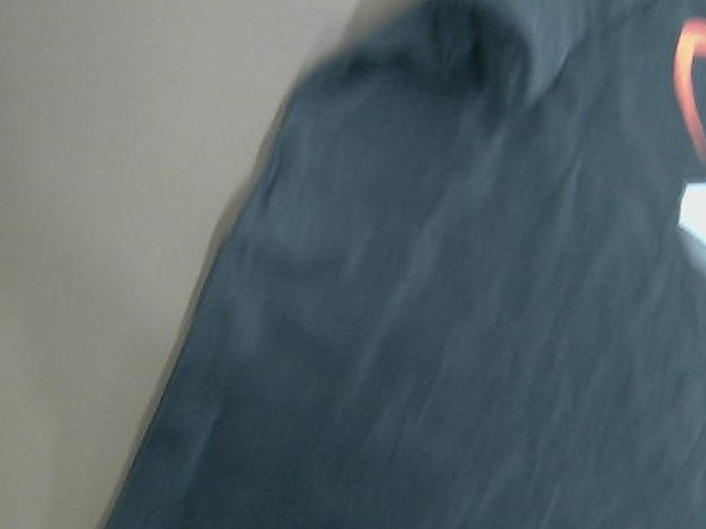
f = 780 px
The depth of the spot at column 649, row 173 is 35.8 cm.
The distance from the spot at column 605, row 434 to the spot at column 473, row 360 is 8.1 cm.
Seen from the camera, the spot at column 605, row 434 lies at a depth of 34.0 cm.
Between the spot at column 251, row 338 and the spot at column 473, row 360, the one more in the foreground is the spot at column 251, row 338.
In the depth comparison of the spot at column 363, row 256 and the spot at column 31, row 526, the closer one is the spot at column 31, row 526.
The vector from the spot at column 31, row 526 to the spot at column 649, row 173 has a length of 29.0 cm.
